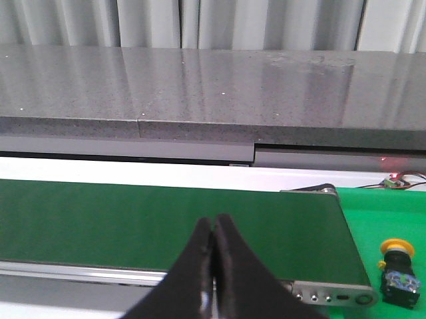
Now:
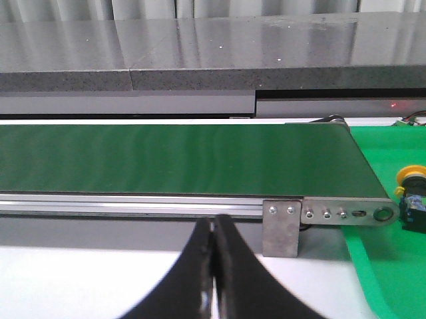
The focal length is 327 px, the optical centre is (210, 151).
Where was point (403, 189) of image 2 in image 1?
[384, 264]
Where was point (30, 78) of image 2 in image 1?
[43, 123]
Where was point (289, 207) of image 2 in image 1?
hidden
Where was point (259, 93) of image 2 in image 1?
[257, 145]
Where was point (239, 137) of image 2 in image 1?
[239, 205]
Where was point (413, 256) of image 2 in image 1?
out of view
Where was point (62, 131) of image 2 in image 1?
[76, 190]
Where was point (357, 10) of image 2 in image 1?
[355, 48]
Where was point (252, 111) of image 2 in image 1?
[251, 159]
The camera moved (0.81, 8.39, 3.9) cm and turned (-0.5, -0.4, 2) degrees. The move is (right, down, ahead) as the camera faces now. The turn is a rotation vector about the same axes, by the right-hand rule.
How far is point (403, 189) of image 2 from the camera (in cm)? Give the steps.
Same point in image 1: (384, 264)
Lens distortion: small
Corrected for the turn = (384, 264) rotated by (0.5, 0.4, -2) degrees = (390, 255)
Shift in y = 255 - 189 = 66 px
Pixels from centre = 255 - 151 = 104 px
Depth = (focal length × move down - pixels from centre × move ahead) / shift = (327 × 8.39 - 104 × 3.9) / 66 = (2743.53 - 405.6) / 66 = 2337.93 / 66 = 35.4 cm
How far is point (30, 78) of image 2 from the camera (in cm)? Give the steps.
Same point in image 1: (43, 123)
Lens distortion: small
Corrected for the turn = (43, 123) rotated by (0.5, 0.4, -2) degrees = (45, 126)
Shift in y = 126 - 78 = 48 px
Pixels from centre = 126 - 151 = -25 px
Depth = (focal length × move down - pixels from centre × move ahead) / shift = (327 × 8.39 - (-25) × 3.9) / 48 = (2743.53 - (-97.5)) / 48 = 2841.03 / 48 = 59.2 cm
